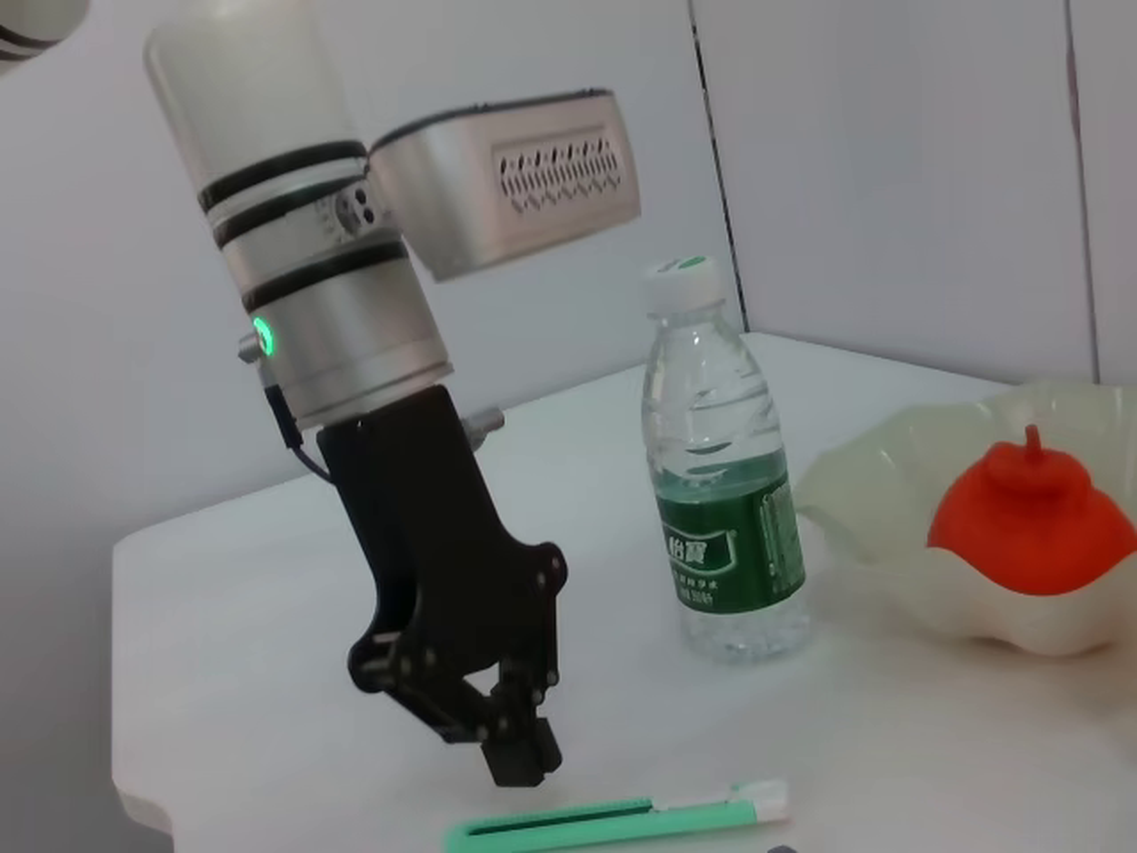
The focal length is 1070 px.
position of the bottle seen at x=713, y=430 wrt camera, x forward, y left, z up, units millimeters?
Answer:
(443, -55, 0)
